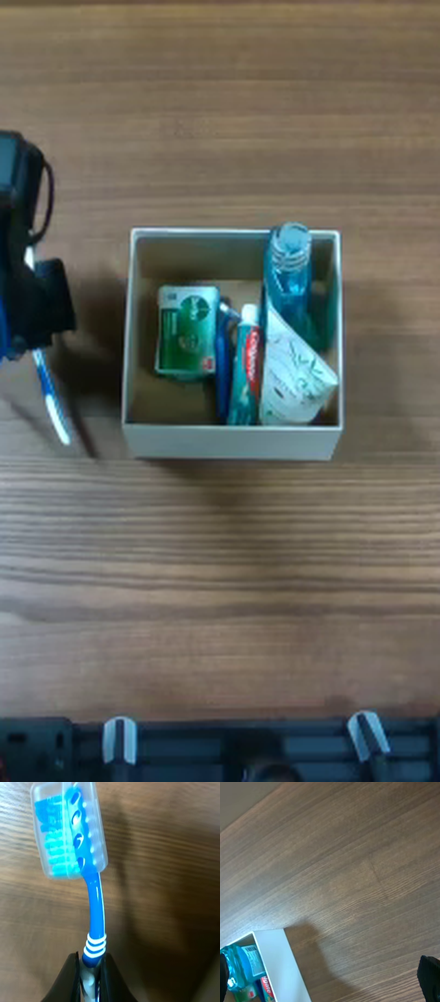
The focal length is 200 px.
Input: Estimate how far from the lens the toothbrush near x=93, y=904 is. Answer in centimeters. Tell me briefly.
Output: Roughly 8 cm from the viewpoint.
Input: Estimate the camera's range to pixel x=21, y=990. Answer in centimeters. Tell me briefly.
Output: Depth: 14 cm.
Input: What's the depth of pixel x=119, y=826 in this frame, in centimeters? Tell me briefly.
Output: It's 11 cm away.
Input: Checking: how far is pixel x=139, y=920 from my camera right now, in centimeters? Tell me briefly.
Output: 13 cm or so.
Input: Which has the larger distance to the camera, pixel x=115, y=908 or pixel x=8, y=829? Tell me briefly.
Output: Pixel x=115, y=908, by depth.
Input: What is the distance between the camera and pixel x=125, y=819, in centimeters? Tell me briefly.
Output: 11 cm or so.
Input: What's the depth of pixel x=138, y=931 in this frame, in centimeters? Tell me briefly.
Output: Its depth is about 13 cm.
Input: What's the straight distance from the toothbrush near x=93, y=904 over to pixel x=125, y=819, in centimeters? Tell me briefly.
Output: That's roughly 5 cm.
